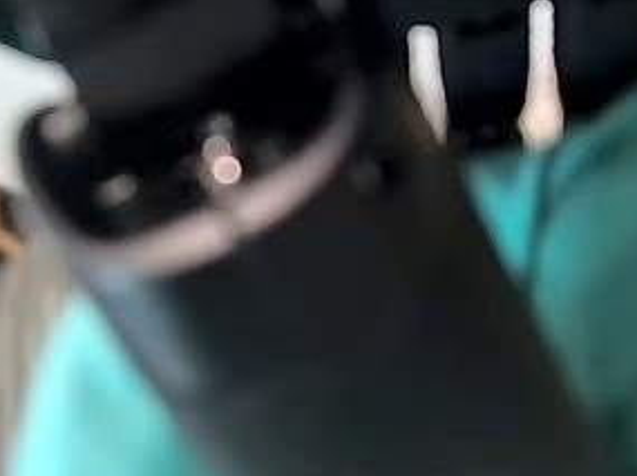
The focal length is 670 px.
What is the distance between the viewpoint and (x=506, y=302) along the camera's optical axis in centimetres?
7.4

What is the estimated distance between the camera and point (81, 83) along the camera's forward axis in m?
0.061

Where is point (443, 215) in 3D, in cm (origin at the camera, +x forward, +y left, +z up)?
(6.7, -1.2, 0.2)

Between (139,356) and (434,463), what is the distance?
0.036 metres

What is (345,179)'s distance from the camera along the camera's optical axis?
61 millimetres

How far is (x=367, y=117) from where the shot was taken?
0.199 ft

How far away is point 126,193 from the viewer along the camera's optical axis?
0.211ft

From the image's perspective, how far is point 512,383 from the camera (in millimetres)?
78

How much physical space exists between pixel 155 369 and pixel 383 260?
2.5cm

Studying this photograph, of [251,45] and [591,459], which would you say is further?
[591,459]

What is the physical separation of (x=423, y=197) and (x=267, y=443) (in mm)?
31

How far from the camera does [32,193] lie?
6.4 centimetres

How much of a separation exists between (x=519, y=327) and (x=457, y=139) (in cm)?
7.5

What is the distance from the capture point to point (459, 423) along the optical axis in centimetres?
7.8

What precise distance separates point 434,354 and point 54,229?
0.132 ft

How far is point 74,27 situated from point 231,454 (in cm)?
4.7

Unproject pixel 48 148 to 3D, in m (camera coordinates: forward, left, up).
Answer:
(0.067, 0.027, 0.009)

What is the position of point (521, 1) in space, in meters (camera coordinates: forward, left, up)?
(0.075, -0.023, 0.027)

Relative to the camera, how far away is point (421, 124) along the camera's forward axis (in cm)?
6.4
